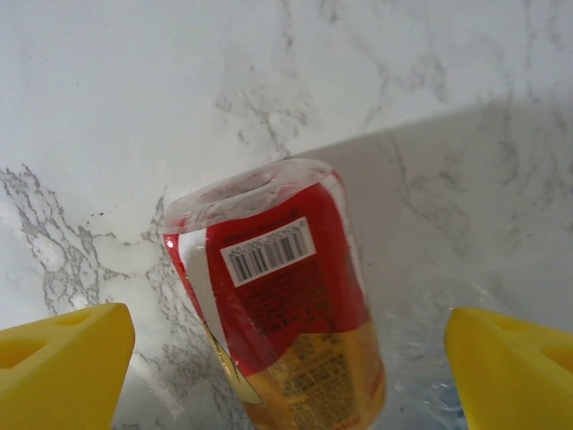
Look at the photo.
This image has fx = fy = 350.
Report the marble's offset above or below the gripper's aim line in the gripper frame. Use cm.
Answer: 3.5 cm up.
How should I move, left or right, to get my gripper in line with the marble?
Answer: Right.
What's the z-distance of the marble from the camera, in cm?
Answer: 17.3 cm.
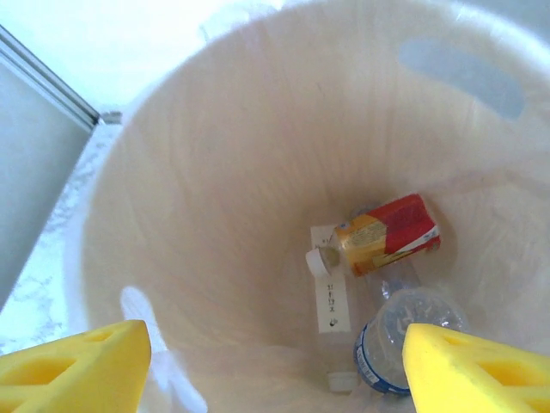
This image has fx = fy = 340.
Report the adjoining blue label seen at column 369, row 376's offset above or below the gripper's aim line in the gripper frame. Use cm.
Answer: 17.7 cm down.
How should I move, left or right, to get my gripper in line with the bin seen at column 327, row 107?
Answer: Right.
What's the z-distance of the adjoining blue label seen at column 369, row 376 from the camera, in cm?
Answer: 28.6 cm.
